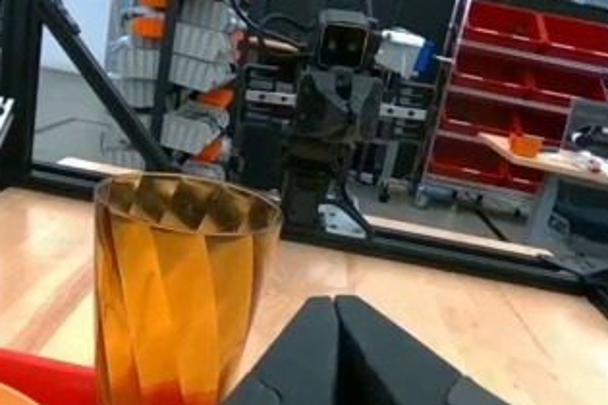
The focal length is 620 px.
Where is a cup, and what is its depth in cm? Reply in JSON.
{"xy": [170, 274], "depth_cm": 26.4}
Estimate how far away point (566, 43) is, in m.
3.953
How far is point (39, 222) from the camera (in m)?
0.653
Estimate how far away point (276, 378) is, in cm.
7.2
